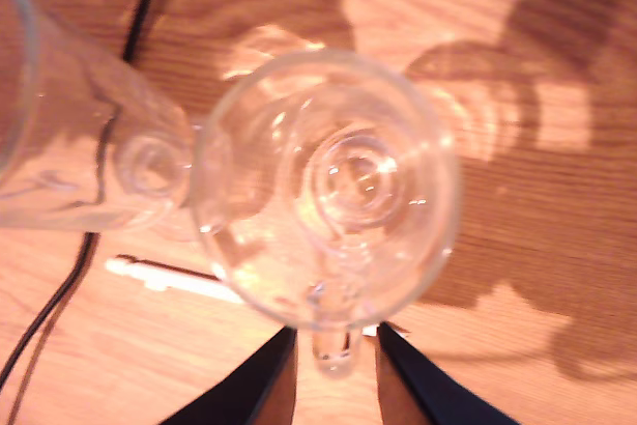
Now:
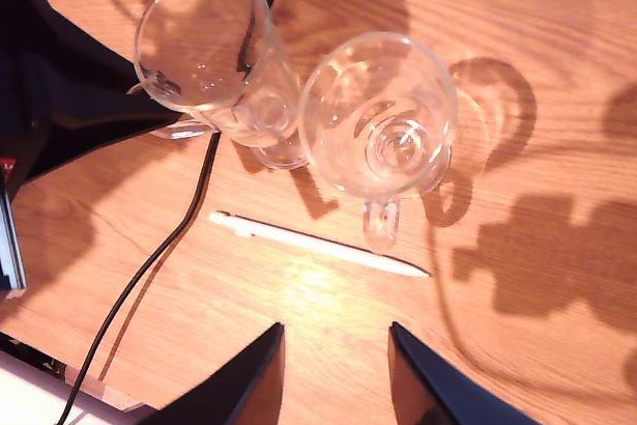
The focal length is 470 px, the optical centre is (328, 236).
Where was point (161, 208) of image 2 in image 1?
[42, 253]
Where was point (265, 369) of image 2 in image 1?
on the gripper
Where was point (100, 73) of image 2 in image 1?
moved
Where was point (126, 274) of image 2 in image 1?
[10, 338]
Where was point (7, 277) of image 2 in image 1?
out of view
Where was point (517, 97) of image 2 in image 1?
[515, 97]
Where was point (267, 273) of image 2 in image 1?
[194, 334]
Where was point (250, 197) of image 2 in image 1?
[161, 236]
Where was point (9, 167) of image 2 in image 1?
moved
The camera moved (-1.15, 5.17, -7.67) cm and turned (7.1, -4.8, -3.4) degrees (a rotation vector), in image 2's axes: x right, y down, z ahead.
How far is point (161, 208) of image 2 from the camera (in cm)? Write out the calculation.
Same point in image 1: (42, 253)
Lens distortion: small
With the camera's turn undone = (42, 253) rotated by (-7.1, 4.8, 3.4) degrees = (89, 294)
Parallax in y = 294 - 208 = 86 px
Pixels from centre = 294 - 236 = 58 px
Depth = (focal length * move down - pixels from centre * move ahead) / parallax = (470 * 5.17 - 58 * (-7.67)) / 86 = (2429.9 - (-444.86)) / 86 = 2874.76 / 86 = 33.4 cm
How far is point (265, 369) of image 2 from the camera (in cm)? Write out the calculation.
Same point in image 1: it moves with the camera, so can't triangulate
Depth ≈ 10.3 cm
